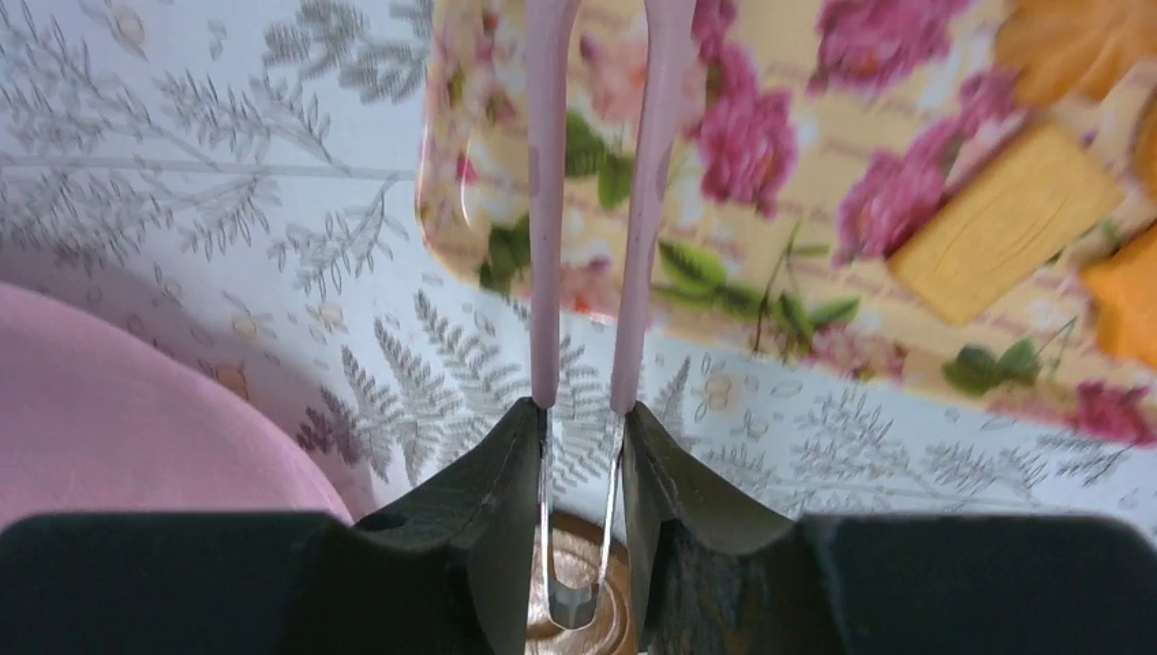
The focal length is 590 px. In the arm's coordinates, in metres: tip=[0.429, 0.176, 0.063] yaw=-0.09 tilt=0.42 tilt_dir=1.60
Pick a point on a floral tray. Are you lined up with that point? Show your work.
Floral tray: at (849, 108)
Going straight down, the gripper lands at: (591, 313)
Offset right in the picture: about 0.072 m
Offset up in the picture: about 0.066 m
Picture right, in the arm's axes = (cos(yaw), sin(yaw)) = (cos(-0.09), sin(-0.09)) = (0.996, -0.090)
Picture up, in the arm's axes = (-sin(yaw), cos(yaw)) = (0.090, 0.996)
Move = offset right * picture right + offset up * picture up = 0.072 * (0.996, -0.090) + 0.066 * (0.090, 0.996) = (0.078, 0.059) m
New position = tip + move = (0.429, 0.176) + (0.078, 0.059) = (0.507, 0.235) m
Distance to move = sqrt(0.078^2 + 0.059^2) = 0.098 m
Lined up (within 0.02 m)? 0.098 >= 0.02, so no
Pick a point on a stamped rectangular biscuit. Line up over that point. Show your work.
Stamped rectangular biscuit: at (1043, 191)
Going straight down, the gripper lands at: (591, 313)
Offset right in the picture: about 0.127 m
Offset up in the picture: about 0.045 m
Picture right, in the arm's axes = (cos(yaw), sin(yaw)) = (cos(-0.09), sin(-0.09)) = (0.996, -0.090)
Picture up, in the arm's axes = (-sin(yaw), cos(yaw)) = (0.090, 0.996)
Move = offset right * picture right + offset up * picture up = 0.127 * (0.996, -0.090) + 0.045 * (0.090, 0.996) = (0.131, 0.033) m
New position = tip + move = (0.429, 0.176) + (0.131, 0.033) = (0.560, 0.209) m
Distance to move = sqrt(0.131^2 + 0.033^2) = 0.135 m
Lined up to begin with (within 0.02 m)? 0.135 >= 0.02, so no
